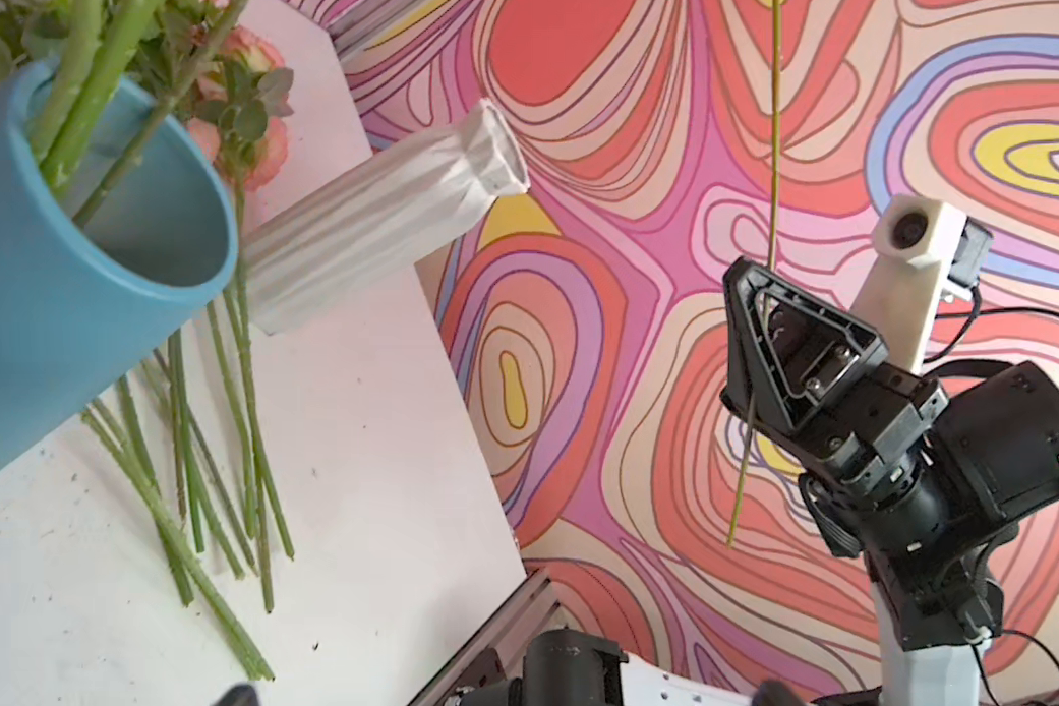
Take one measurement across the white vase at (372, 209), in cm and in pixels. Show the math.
Real size ≈ 7.7 cm
Edges: (350, 170), (404, 266)
Size in the image = √((404 − 350)² + (266 − 170)²) = 110 px
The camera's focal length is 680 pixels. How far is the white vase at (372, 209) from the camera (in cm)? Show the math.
Depth = focal length × real size / size in the image = 680 × 7.7 / 110 = 47.6 cm
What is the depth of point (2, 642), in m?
0.31
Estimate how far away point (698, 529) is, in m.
0.79
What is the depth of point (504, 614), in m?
0.72
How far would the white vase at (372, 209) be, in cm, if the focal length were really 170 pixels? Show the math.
Depth = focal length × real size / size in the image = 170 × 7.7 / 110 = 11.9 cm
